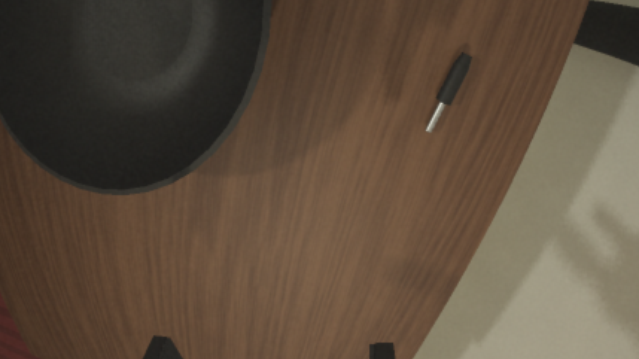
the bowl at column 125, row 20 ahead of fingertips along the tool axis - 9 cm
end effector approach distance the plug - 10 cm
side shift to align with the bowl - 8 cm left
remaining fingertip advance to the surface at column 414, row 310 - 11 cm
L/R offset from the fingertips to the plug - 8 cm right
the surface at column 414, row 310 lateral side relative to the gripper - right
